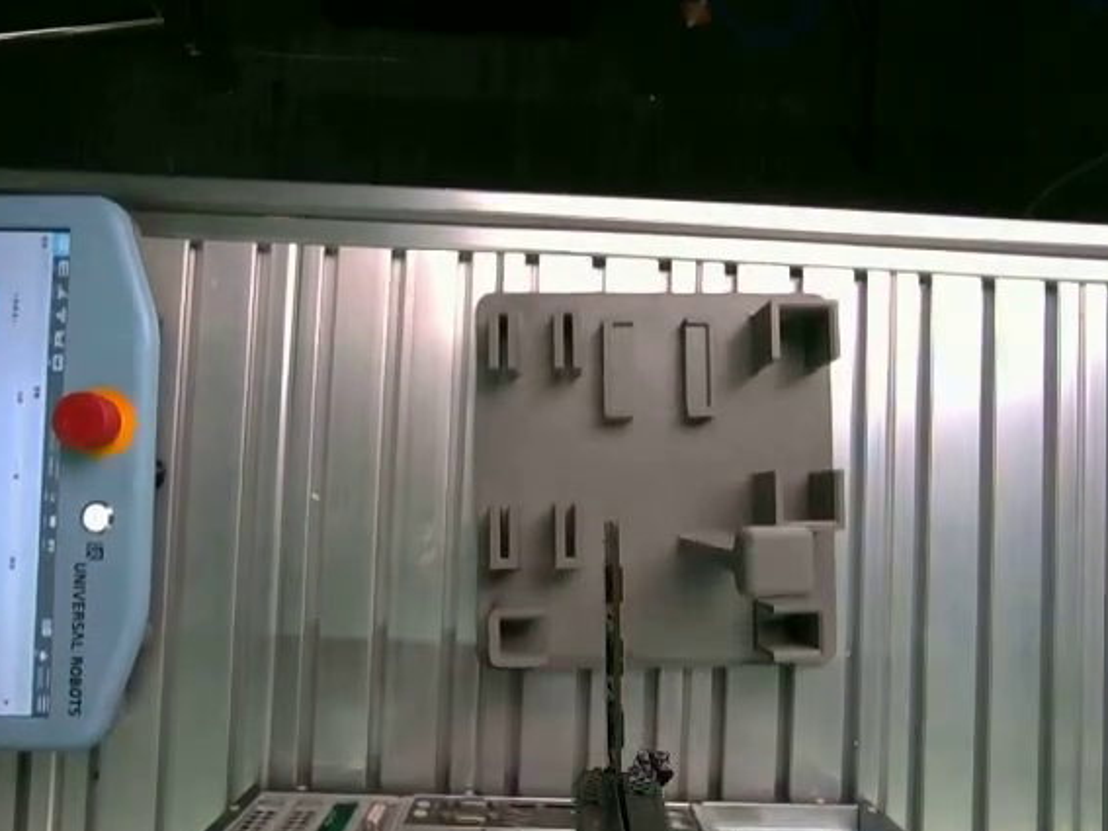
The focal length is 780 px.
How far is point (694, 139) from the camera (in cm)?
128.1
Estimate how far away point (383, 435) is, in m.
0.451
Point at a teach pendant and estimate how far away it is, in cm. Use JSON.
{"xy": [26, 470], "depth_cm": 40.9}
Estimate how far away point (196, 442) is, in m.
0.447
